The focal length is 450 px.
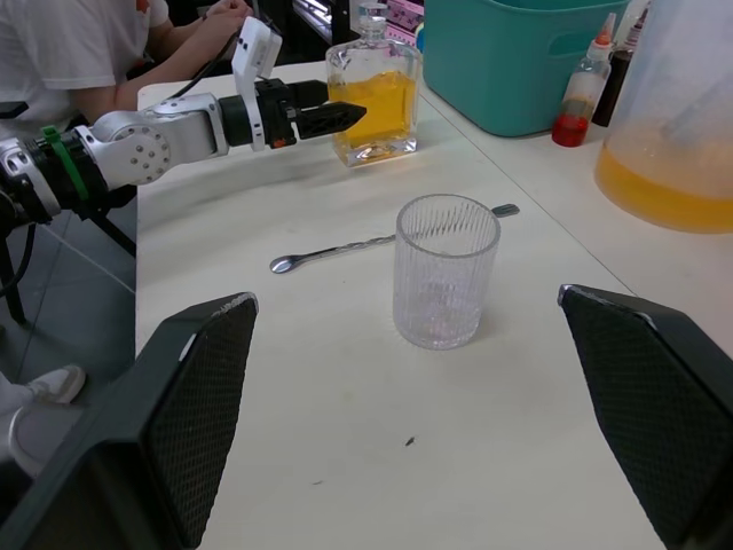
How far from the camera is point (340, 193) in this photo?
0.486m

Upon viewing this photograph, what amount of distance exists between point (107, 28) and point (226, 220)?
2.593ft

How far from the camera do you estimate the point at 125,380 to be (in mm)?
64

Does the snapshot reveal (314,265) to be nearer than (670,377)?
No

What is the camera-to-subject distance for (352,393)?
31.4 centimetres

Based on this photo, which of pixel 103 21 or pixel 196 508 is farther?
pixel 103 21

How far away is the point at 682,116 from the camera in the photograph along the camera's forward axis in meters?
0.388

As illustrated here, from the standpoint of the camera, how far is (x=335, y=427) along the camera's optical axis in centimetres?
29.5

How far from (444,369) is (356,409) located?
72 mm

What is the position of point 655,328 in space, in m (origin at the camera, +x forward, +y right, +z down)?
(0.072, 0.047, 0.009)

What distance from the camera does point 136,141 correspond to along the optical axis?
38.9 cm

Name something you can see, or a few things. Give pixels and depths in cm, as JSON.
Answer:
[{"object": "person", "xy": [68, 46], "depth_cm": 85.2}]

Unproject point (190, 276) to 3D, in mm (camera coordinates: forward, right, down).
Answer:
(393, -151, 5)

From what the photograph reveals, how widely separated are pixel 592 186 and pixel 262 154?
38.0 cm

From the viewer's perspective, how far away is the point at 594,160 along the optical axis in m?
0.536

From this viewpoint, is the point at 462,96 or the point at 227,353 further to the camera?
the point at 462,96

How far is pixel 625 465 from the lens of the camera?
8.0cm

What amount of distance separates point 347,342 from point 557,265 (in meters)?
0.206
